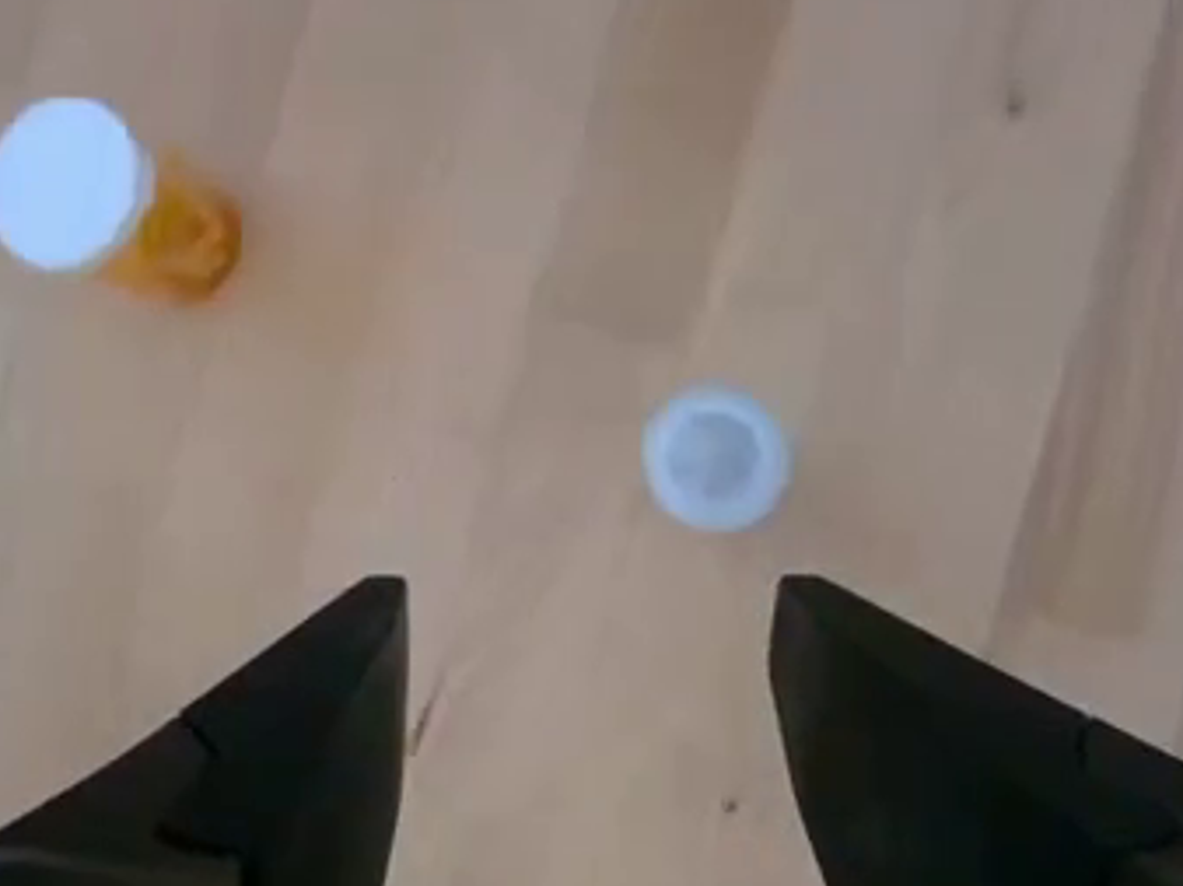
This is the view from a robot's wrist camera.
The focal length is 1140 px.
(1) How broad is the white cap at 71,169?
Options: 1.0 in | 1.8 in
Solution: 1.8 in
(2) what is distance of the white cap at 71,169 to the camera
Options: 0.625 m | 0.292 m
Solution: 0.292 m
